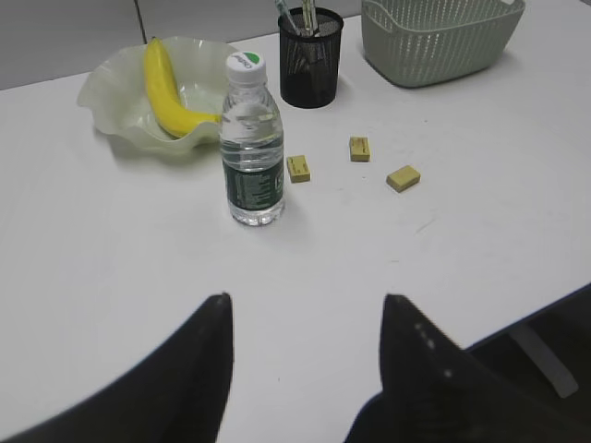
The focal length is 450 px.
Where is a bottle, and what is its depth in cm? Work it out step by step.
Pixel: (251, 128)
Edges: (220, 139), (283, 138)
Apparent size = √((283 - 220)² + (139 - 138)²) = 63 px
True size ≈ 5.4 cm
Depth = focal length · true size / apparent size = 450 · 5.4 / 63 = 38.6 cm
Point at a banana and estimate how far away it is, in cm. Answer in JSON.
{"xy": [177, 120], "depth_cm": 52.4}
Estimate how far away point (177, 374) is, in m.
0.08
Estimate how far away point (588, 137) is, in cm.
56.2
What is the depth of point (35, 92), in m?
0.61
